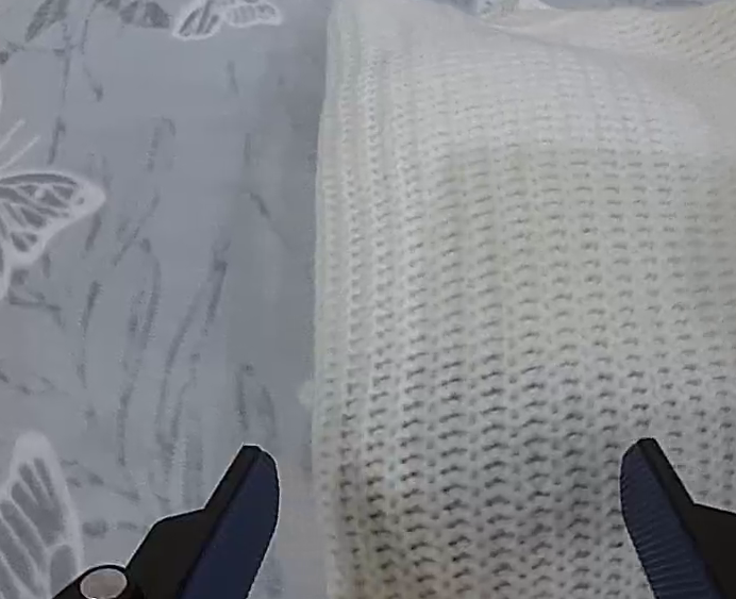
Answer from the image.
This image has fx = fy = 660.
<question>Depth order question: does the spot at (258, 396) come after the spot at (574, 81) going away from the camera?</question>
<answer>Yes.</answer>
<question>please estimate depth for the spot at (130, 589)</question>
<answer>~74 mm.</answer>
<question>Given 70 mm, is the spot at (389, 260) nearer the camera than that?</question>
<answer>No.</answer>
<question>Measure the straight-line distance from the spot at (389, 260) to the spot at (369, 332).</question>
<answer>~19 mm.</answer>
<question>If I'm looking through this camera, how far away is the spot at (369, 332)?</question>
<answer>~150 mm.</answer>
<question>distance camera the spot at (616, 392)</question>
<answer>~136 mm.</answer>
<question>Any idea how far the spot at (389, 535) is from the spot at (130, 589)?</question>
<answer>~71 mm.</answer>
